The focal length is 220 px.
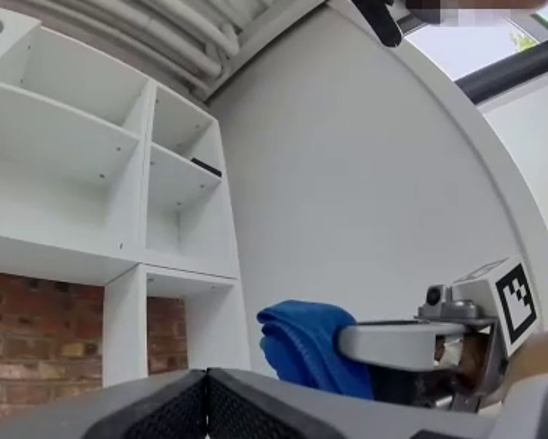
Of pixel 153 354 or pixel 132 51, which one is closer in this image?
pixel 153 354

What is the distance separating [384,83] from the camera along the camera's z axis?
89.9 centimetres

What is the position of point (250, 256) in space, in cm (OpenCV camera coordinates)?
(-10.1, 16.8, 101.3)

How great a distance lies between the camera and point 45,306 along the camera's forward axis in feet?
1.16

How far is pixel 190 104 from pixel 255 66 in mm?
906

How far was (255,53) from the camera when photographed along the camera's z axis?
1384 millimetres

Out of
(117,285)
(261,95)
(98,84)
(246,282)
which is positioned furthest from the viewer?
(261,95)

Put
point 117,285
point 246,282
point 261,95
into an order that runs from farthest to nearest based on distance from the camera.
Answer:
point 261,95 → point 246,282 → point 117,285

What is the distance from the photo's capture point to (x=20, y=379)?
0.723ft

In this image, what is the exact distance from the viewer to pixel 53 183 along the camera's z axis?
0.44 m

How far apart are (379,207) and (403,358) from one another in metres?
0.71

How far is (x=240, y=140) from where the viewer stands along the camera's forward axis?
128.6 centimetres

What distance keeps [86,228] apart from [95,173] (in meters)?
0.17

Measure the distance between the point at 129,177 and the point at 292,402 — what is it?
0.56 m

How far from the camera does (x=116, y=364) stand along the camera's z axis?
32.9cm

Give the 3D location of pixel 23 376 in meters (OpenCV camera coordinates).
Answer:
(-0.557, 0.363, 0.230)

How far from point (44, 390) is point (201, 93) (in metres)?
1.68

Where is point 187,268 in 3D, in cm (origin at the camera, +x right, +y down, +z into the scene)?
(-18.3, 10.6, 45.4)

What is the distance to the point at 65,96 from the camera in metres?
0.52

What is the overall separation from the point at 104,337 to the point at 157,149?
511mm

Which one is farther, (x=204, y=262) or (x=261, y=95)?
(x=261, y=95)

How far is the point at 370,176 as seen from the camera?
2.751ft

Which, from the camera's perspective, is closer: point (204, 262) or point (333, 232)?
point (204, 262)
